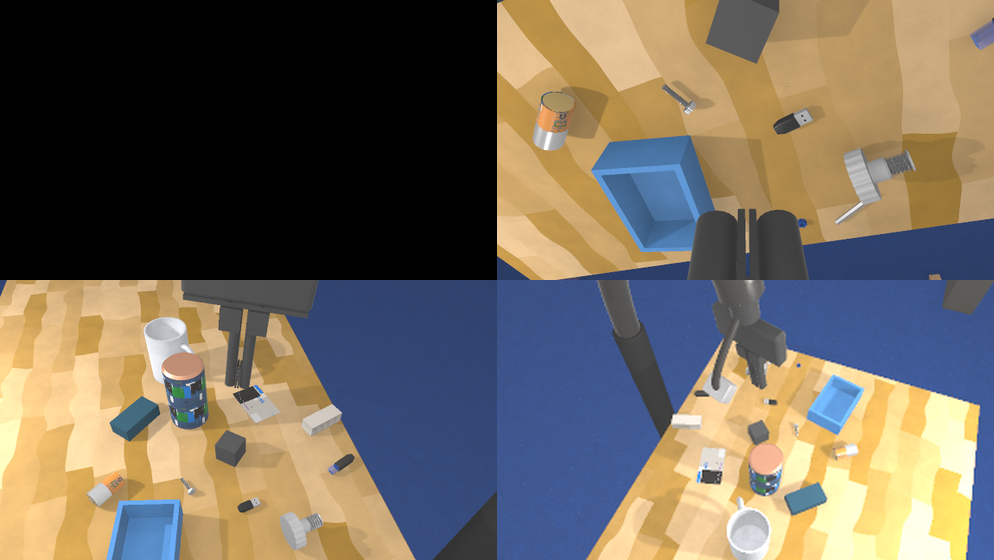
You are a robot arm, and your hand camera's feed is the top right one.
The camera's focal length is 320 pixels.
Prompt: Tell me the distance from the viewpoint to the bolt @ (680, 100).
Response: That's 10.7 inches.

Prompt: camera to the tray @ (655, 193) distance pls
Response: Around 13.9 inches.

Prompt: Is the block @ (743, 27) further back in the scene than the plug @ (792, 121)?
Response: No.

